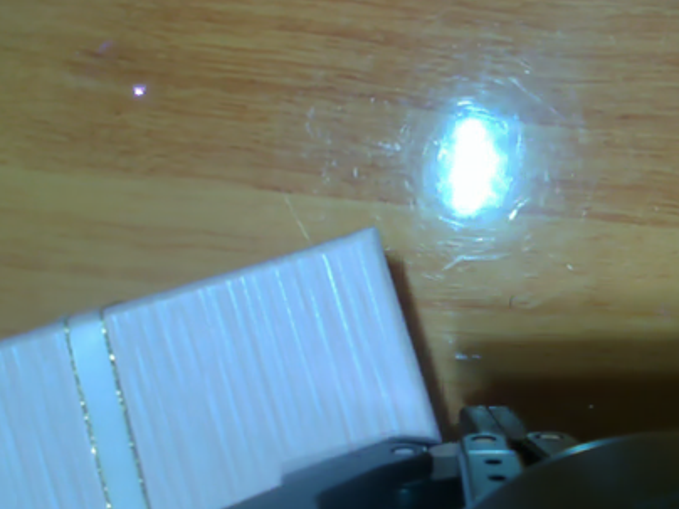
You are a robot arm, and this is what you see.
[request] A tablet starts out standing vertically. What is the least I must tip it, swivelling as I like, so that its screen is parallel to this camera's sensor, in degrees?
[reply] 80
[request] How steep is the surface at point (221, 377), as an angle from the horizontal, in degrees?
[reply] 2
